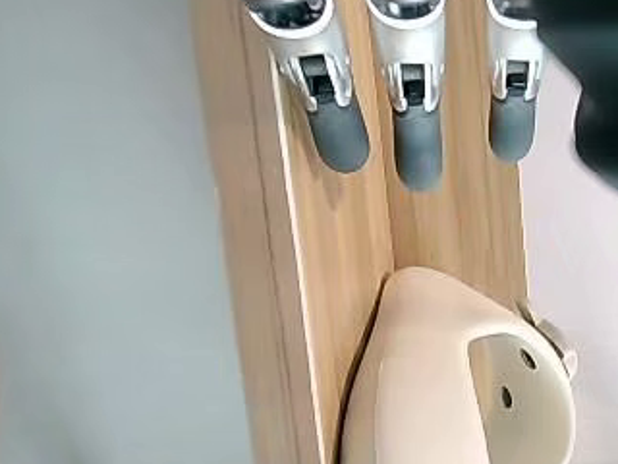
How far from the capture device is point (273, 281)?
12.6 cm

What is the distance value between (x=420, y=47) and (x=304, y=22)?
0.03 metres

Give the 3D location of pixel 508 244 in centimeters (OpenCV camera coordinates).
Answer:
(11.0, 0.6, 30.9)

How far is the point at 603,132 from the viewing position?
5.7cm

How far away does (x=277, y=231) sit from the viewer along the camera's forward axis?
12.4cm

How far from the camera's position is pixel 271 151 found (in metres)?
0.12

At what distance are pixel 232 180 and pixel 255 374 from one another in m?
0.04

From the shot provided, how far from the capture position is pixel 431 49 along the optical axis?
13.5cm

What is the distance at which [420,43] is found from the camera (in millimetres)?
132

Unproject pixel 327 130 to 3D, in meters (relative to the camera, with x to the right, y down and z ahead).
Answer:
(0.005, -0.023, 0.138)

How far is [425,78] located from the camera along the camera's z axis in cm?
14.6

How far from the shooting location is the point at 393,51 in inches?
5.27

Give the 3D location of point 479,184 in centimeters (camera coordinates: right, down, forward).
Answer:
(9.3, -2.6, 31.0)

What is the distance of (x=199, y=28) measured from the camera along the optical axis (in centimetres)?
12.2
